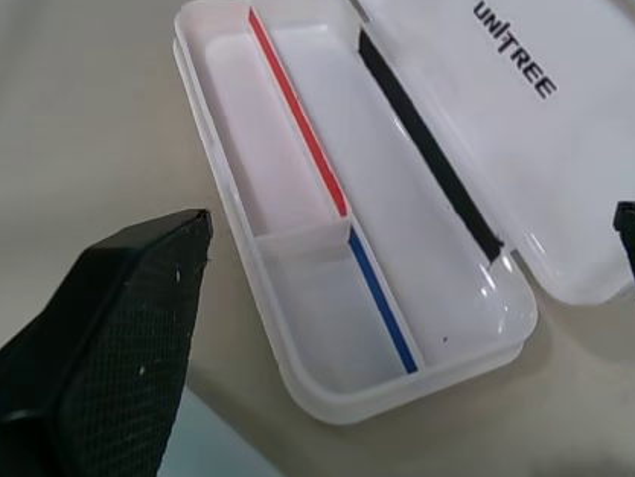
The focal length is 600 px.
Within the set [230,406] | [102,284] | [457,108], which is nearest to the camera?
[102,284]

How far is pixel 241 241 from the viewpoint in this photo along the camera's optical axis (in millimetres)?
222

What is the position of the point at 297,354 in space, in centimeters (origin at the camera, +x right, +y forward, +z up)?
(-0.6, 19.9, -3.7)

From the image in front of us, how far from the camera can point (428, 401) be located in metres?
0.20

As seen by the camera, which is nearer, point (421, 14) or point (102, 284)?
point (102, 284)

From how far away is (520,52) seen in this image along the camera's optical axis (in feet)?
0.71

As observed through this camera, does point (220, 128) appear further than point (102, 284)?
Yes

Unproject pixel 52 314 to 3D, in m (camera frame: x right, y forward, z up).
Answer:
(-0.029, 0.069, -0.008)

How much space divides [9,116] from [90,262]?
0.23 m

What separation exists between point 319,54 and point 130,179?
0.357 feet

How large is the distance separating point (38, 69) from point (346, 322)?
19.4 centimetres

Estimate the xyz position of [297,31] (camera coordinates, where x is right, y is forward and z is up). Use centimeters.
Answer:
(-1.0, 29.4, 10.3)

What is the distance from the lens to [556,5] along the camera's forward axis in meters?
0.20

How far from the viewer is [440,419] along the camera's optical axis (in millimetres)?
198

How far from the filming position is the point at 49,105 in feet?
0.90

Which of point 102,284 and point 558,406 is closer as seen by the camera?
point 102,284

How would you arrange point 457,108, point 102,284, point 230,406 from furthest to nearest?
point 457,108 → point 230,406 → point 102,284

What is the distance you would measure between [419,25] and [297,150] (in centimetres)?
7.9

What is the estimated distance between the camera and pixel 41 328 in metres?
0.07

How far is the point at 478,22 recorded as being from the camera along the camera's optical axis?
0.23m

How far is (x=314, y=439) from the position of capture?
0.638 ft

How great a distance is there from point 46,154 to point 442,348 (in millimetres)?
181

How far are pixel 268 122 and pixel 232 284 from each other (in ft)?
0.25
